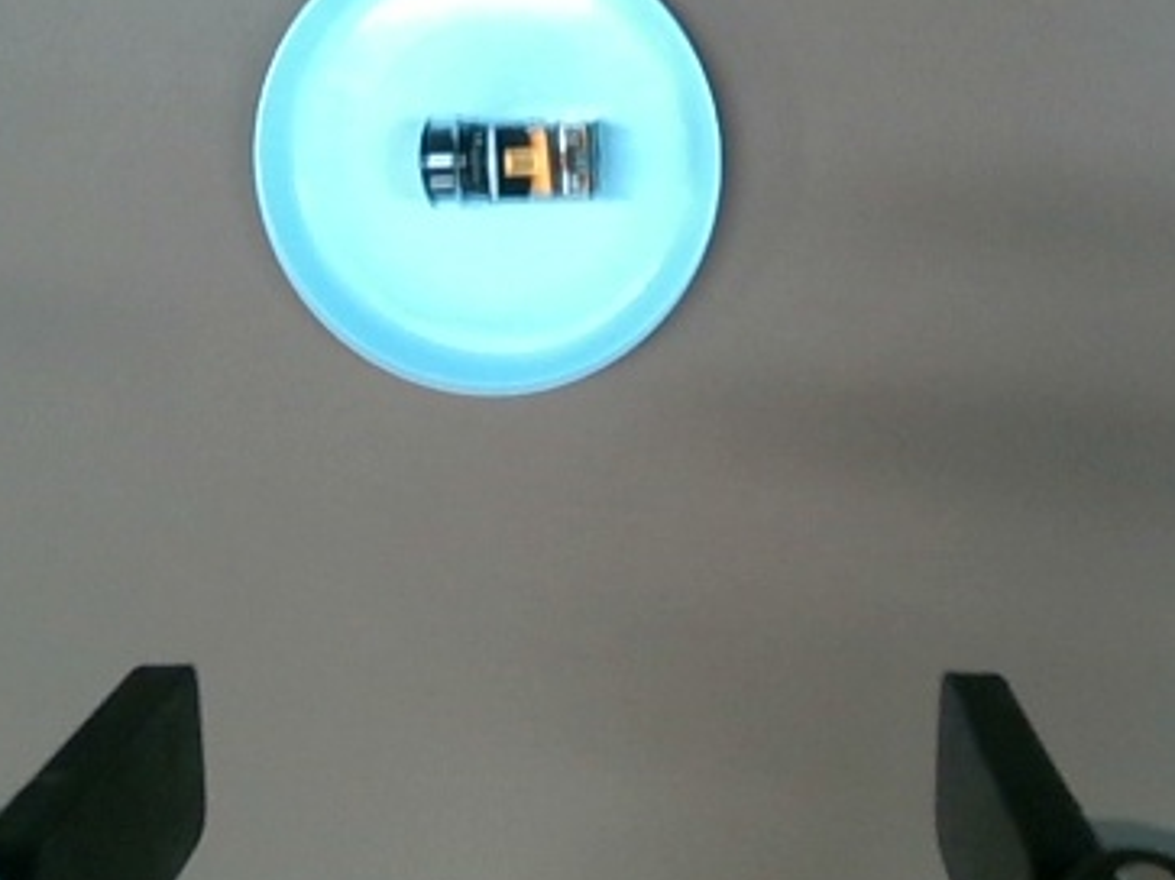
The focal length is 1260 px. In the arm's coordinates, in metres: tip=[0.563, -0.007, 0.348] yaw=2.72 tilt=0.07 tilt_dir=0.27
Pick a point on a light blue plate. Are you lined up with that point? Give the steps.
Light blue plate: at (503, 24)
Where the gripper would land: (666, 310)
Offset right in the picture ~ -0.062 m
Offset up in the picture ~ 0.115 m
Picture right, in the arm's axes = (cos(yaw), sin(yaw)) = (cos(2.72), sin(2.72)) = (-0.912, 0.409)
Picture up, in the arm's axes = (-sin(yaw), cos(yaw)) = (-0.409, -0.912)
Move = offset right * picture right + offset up * picture up = -0.062 * (-0.912, 0.409) + 0.115 * (-0.409, -0.912) = (0.010, -0.130) m
Goal = tip + move = (0.563, -0.007) + (0.010, -0.130) = (0.573, -0.137) m
Length of the move = sqrt(0.010**2 + (-0.130)**2) = 0.130 m
Lined up (within 0.02 m)? 0.130 >= 0.02, so no
